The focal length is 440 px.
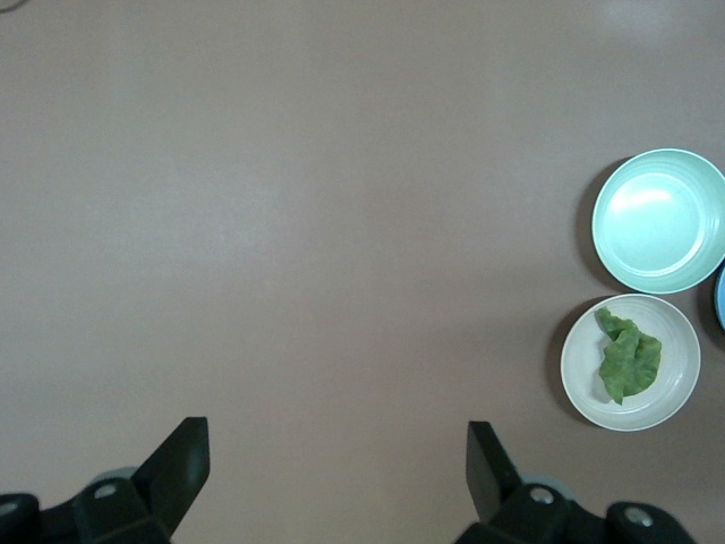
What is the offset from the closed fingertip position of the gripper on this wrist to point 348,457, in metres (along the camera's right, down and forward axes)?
(-0.016, 0.204, 0.483)

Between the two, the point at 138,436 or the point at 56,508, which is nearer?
the point at 56,508

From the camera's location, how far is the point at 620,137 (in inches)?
24.06

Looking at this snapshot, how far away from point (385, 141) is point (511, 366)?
370mm

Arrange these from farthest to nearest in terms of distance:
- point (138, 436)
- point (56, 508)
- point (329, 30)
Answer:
point (138, 436) > point (329, 30) > point (56, 508)

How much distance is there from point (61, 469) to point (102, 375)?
0.158 metres

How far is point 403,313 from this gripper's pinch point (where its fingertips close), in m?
0.470

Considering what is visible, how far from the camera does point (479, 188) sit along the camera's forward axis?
2.019ft

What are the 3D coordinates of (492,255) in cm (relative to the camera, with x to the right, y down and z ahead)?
(17.9, -3.0, 62.4)

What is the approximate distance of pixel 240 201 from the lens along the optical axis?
2.015 ft

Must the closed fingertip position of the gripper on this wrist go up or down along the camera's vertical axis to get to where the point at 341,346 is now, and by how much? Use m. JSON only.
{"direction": "down", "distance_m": 0.037}

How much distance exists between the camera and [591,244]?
62.4 centimetres

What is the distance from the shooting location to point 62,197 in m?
0.612

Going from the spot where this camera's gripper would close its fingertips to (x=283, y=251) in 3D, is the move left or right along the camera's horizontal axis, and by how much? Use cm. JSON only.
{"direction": "left", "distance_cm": 10.6}

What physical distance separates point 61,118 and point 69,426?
44.2 cm

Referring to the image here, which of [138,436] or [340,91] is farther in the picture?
[138,436]

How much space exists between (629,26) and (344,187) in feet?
1.473

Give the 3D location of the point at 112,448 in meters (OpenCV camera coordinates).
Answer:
(-0.375, 0.253, 0.644)

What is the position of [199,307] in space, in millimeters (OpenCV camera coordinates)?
(-238, 44, 627)

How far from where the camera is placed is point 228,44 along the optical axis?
596 mm

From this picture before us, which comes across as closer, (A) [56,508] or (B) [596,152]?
(A) [56,508]

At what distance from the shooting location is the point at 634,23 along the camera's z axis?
598 millimetres

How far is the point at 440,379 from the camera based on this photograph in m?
0.639

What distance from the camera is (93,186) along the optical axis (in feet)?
2.003

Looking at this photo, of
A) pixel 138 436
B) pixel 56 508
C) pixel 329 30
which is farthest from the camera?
pixel 138 436

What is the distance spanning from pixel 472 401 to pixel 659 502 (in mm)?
327

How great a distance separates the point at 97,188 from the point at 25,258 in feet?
0.480
